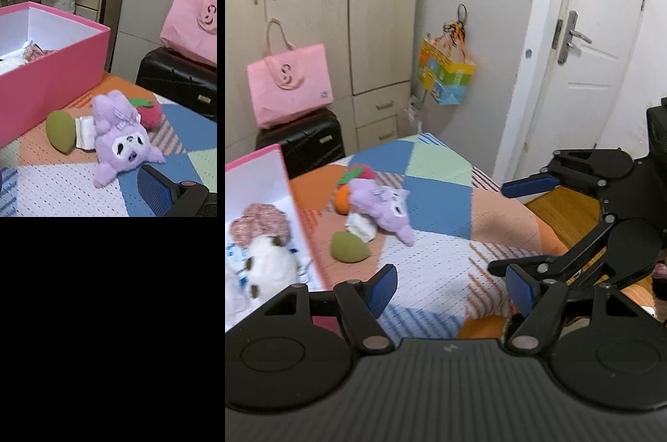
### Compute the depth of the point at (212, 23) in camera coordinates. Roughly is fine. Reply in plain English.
The depth is 91 cm.

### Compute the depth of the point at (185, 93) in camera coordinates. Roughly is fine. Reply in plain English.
Its depth is about 96 cm.

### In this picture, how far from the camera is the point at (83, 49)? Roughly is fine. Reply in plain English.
Close to 40 cm.

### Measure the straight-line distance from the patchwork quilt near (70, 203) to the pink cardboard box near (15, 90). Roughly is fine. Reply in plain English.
It's about 15 cm.

